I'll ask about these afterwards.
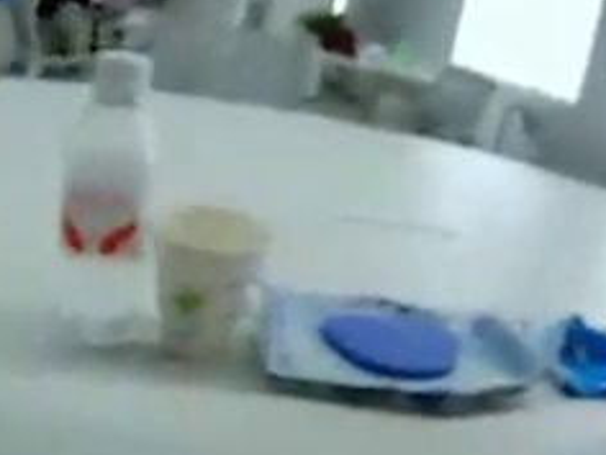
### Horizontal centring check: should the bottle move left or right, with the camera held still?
right

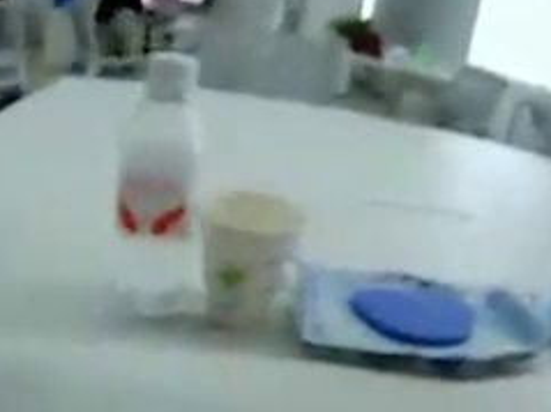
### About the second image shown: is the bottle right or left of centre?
left

